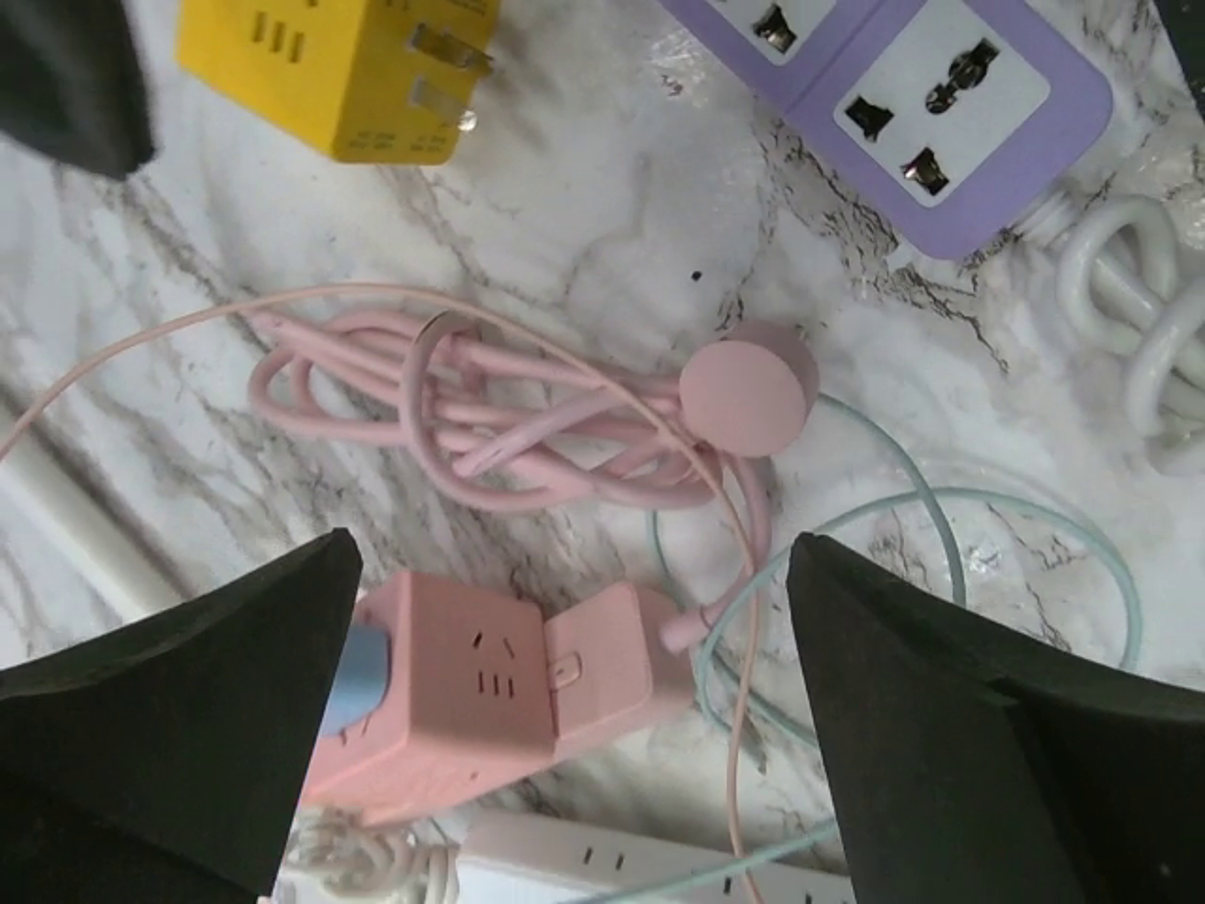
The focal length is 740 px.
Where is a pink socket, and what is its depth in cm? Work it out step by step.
Position in the image: (746, 387)
Edge pixels: (689, 431), (810, 358)
Apparent size = √((810 - 689)² + (431 - 358)²) = 141 px
Real size ≈ 3.9 cm
Distance = focal length · real size / apparent size = 740 · 3.9 / 141 = 20.5 cm
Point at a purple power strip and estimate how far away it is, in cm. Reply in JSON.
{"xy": [810, 85], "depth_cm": 17.5}
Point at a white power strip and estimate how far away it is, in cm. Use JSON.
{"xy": [520, 857], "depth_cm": 28.8}
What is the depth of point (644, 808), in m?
0.313
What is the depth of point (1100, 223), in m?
0.173
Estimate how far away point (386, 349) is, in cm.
27.9
